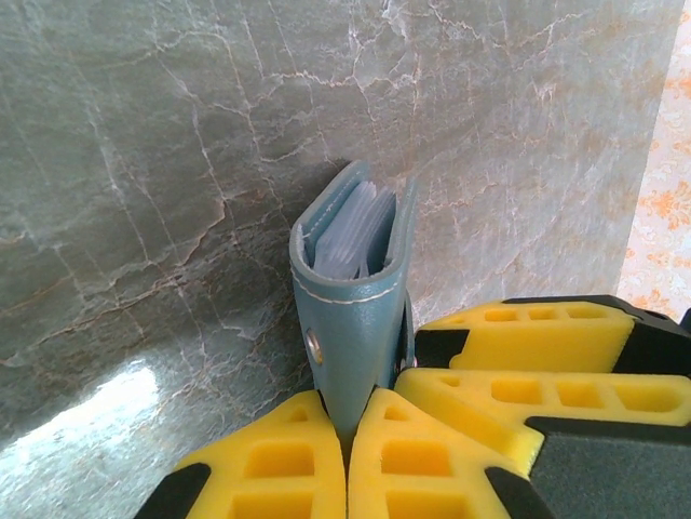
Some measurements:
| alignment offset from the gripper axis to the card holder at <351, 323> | Right by 0.1 cm, up by 3.0 cm. |
